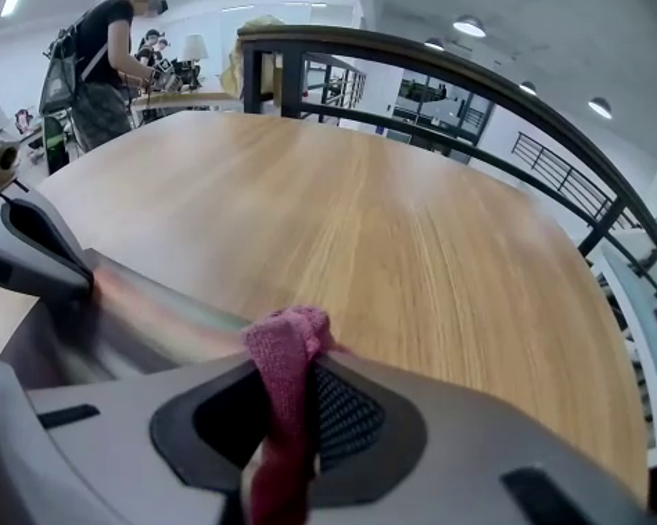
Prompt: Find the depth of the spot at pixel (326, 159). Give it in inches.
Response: 12.5 inches

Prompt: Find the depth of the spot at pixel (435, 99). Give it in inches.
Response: 171.1 inches

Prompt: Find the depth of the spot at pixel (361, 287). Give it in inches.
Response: 6.6 inches

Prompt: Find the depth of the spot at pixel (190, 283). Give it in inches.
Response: 5.3 inches

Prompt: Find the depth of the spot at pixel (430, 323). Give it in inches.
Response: 6.2 inches

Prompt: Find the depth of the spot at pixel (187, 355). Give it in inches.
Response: 4.1 inches

